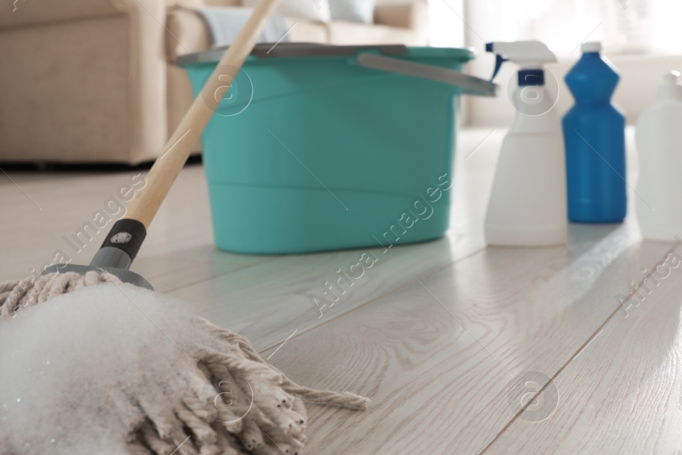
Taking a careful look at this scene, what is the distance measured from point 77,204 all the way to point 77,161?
32.5 inches

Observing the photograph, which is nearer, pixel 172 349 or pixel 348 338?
pixel 172 349

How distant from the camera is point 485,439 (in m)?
0.48

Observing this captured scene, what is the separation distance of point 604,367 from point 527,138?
1.82 feet

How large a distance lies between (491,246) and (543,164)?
0.40 feet

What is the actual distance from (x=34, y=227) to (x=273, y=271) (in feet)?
1.83

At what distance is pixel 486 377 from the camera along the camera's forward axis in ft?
1.96

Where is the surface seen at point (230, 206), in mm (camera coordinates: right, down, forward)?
(-140, -27, 1166)

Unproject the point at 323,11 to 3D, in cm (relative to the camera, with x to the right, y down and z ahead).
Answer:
(-7, -84, 358)

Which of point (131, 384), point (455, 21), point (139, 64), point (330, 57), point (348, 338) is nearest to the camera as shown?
point (131, 384)

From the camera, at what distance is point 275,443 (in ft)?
1.51

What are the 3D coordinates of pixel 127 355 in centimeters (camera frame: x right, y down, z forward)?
(-11, 6, 46)

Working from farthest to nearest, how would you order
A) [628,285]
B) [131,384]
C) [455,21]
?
[455,21]
[628,285]
[131,384]

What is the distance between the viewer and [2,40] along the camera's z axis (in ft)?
8.60

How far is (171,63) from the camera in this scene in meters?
2.55

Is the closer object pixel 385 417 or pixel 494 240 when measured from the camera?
pixel 385 417

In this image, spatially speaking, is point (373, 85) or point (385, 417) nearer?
point (385, 417)

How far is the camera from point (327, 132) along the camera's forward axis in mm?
1116

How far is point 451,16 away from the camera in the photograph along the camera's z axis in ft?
15.4

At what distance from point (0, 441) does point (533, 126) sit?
82 cm

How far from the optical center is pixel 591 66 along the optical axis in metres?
1.24

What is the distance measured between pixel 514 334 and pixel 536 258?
0.35 meters

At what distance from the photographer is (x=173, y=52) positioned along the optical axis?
2.55 metres
